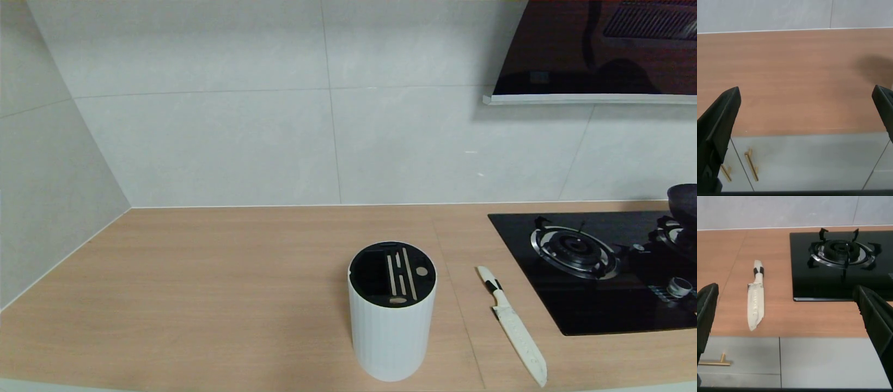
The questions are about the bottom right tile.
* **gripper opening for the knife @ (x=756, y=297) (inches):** 1.5
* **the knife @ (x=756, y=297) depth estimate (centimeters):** 42.1
